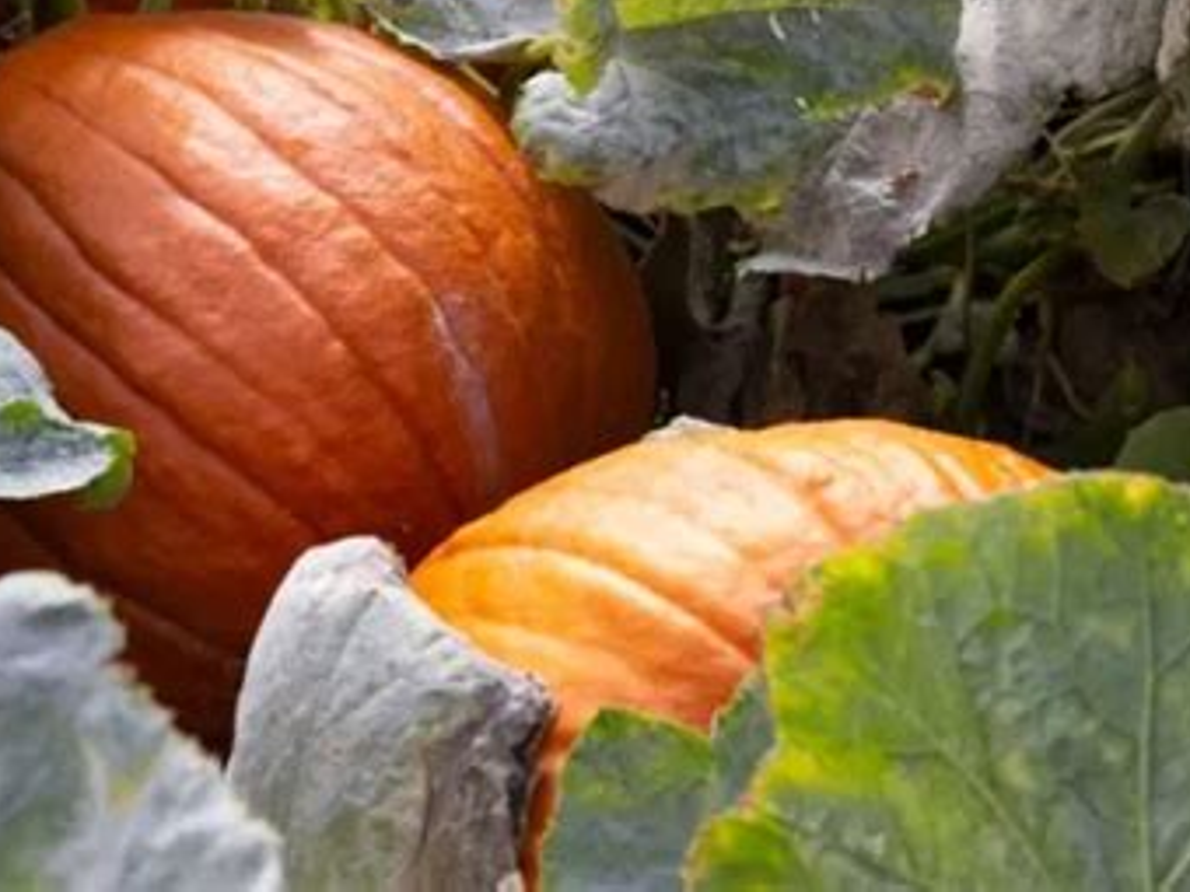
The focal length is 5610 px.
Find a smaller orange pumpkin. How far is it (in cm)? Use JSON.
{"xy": [680, 561], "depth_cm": 199.7}
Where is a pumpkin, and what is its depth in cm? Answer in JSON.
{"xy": [257, 309], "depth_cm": 215.8}
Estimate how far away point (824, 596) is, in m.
1.558
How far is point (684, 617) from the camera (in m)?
1.979
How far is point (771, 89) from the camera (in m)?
2.176
